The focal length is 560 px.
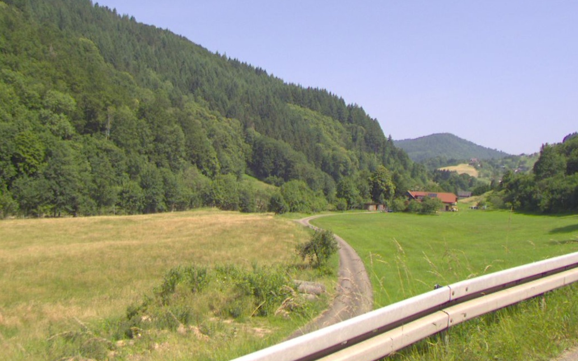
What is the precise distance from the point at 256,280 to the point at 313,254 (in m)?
33.9

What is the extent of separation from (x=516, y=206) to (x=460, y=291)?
39.9 m

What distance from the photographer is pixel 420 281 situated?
50.5m

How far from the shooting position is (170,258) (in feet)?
204

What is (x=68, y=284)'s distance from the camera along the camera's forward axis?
45.6 m

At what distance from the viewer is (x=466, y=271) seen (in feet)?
178

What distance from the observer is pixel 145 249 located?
6547cm

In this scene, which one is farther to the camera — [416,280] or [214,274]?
[416,280]

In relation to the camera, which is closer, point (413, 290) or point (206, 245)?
point (413, 290)

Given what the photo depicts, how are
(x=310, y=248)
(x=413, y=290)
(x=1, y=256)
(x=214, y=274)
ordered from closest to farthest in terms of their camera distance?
(x=214, y=274) → (x=413, y=290) → (x=1, y=256) → (x=310, y=248)

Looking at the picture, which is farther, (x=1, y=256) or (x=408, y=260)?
(x=408, y=260)

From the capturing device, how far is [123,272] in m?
52.6

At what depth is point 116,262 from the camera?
181 ft

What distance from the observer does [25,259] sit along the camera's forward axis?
53296 millimetres

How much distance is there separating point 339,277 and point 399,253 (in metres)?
29.8

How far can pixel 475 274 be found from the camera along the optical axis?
53.0 meters

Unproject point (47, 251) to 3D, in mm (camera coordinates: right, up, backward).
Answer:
(-26362, -7499, -57934)

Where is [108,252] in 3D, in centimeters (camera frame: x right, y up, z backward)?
(-2003, -766, -5980)

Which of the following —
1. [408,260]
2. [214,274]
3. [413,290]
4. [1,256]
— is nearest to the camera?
[214,274]

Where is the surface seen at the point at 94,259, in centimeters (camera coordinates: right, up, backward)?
(-1977, -776, -5478)

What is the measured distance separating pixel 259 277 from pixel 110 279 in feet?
78.1

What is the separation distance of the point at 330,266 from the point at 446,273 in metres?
14.0

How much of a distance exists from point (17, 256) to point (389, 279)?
38599 mm
